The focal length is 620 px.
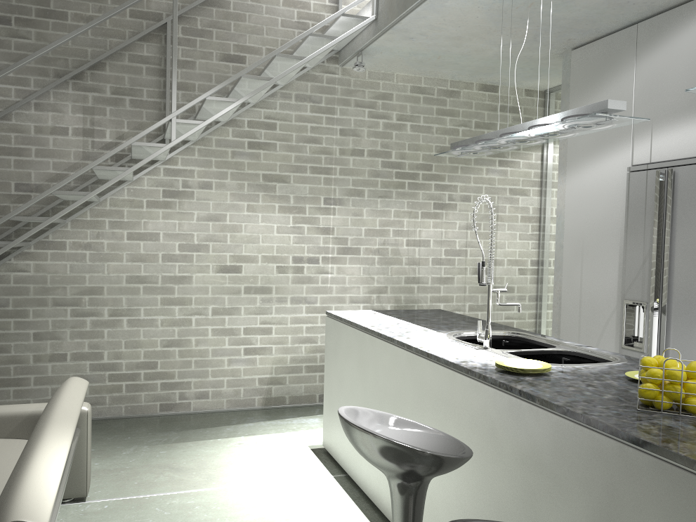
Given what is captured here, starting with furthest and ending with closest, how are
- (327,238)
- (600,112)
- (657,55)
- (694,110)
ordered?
1. (327,238)
2. (657,55)
3. (694,110)
4. (600,112)

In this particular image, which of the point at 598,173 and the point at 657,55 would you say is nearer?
the point at 657,55

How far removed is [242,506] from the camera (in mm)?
3429

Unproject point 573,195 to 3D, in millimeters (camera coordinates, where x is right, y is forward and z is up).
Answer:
(1725, 4779, 500)

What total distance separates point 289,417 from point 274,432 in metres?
0.41

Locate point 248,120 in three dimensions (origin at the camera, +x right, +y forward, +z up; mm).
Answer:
(-832, 5234, 1180)

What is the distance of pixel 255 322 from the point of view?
533 centimetres

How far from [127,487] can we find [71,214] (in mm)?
2232

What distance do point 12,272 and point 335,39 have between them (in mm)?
2981

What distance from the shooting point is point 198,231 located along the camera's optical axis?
5.14 meters

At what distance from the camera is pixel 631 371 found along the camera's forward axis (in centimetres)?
246

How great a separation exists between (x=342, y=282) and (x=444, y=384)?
9.57ft

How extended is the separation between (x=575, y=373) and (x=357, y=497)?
5.50 feet

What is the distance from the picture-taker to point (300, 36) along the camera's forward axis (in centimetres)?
441

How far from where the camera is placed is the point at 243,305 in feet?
17.3

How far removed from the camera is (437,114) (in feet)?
19.0

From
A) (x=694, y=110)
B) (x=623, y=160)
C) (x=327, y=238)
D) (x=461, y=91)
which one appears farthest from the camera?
(x=461, y=91)

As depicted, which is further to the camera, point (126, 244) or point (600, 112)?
point (126, 244)

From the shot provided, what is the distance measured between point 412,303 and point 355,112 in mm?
1809

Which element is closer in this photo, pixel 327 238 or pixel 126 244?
pixel 126 244

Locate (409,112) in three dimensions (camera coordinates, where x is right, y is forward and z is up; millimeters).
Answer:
(565, 5709, 1356)

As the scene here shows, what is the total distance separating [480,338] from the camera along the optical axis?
302 cm

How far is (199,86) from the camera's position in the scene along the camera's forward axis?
5093 mm
